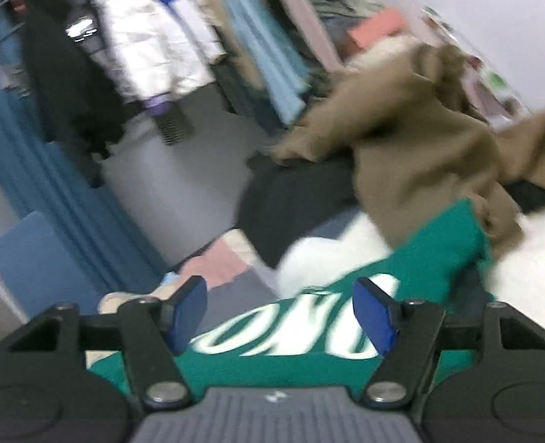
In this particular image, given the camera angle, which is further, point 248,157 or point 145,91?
point 248,157

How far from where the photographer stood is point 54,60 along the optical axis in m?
1.164

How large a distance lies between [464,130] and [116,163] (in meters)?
2.409

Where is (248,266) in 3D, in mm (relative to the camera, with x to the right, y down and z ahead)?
(-46, 86, 724)

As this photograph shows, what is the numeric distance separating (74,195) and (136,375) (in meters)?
2.419

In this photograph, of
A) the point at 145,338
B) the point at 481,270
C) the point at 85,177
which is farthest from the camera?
the point at 85,177

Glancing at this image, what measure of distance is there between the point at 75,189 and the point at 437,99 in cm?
227.9

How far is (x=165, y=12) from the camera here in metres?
1.213

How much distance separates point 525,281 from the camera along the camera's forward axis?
0.958 feet

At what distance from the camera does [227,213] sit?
2772mm

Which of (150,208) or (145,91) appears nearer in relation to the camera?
(145,91)

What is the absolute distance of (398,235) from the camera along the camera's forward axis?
0.398 metres

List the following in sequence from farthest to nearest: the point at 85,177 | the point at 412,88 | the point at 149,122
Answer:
the point at 149,122
the point at 85,177
the point at 412,88

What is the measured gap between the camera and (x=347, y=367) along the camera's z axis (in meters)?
0.270

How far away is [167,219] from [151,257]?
0.983ft

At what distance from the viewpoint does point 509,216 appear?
354mm

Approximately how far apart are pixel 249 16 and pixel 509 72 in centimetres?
128.9

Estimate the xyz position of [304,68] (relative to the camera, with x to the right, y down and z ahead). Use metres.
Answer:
(0.148, -0.721, 1.670)

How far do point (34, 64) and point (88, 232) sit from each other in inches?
46.70

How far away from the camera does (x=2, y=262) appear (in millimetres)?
1372

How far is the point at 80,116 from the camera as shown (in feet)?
4.146

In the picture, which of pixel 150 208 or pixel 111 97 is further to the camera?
pixel 150 208

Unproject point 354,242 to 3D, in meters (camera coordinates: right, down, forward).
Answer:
(0.097, 0.026, 0.439)
